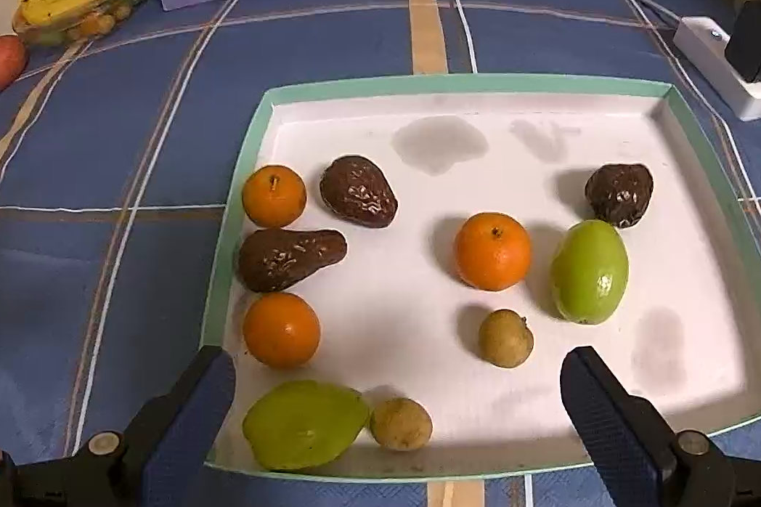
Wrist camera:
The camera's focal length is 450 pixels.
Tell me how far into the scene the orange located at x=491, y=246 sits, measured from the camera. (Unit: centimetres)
Roughly 20.1 cm.
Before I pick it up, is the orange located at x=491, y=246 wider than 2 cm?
yes
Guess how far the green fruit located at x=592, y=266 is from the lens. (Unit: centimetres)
18.7 cm, roughly.
